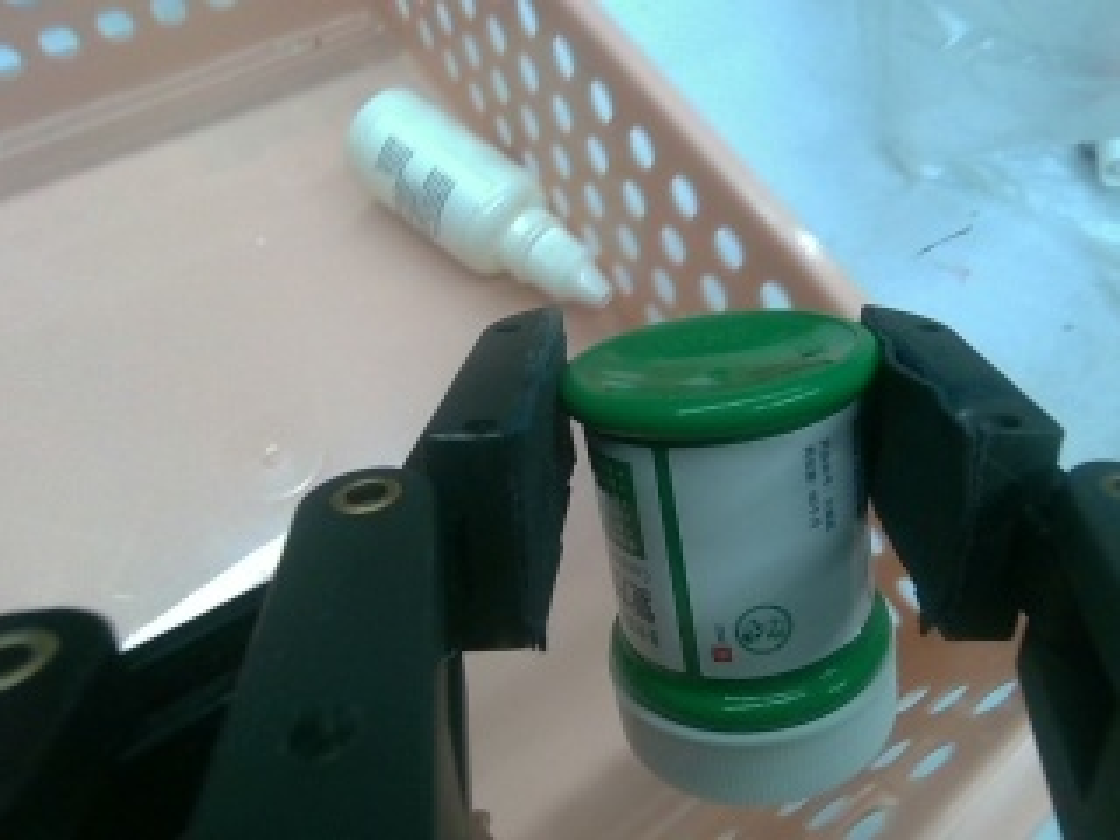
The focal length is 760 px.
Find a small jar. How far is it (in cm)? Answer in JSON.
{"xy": [726, 540], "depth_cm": 9.1}
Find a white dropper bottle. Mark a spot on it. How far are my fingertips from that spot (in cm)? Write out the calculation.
Where the fingertips would meet: pixel (706, 387), depth ≈ 10.8 cm
White dropper bottle: pixel (463, 190), depth ≈ 19.6 cm
Ahead = object depth - fingertip depth = 19.6 - 10.8 = 8.8 cm
Right of the fingertips ≈ -5.9 cm
Down from the fingertips ≈ -5.5 cm
Straight-line distance = √(ahead² + right² + down²) = √(8.8² + (-5.9)² + (-5.5)²) = 11.9 cm
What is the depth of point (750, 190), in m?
0.139
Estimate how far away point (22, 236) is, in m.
0.208
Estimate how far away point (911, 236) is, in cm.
24.3
